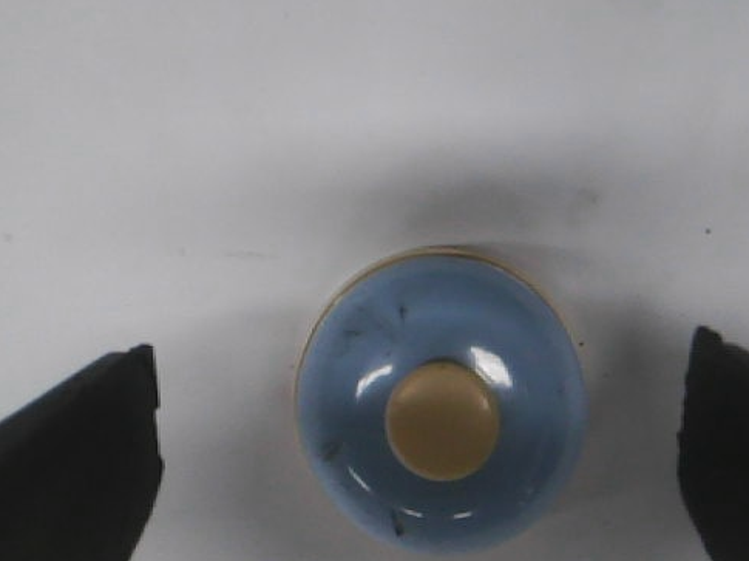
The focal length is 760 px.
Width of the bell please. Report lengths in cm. 6 centimetres.
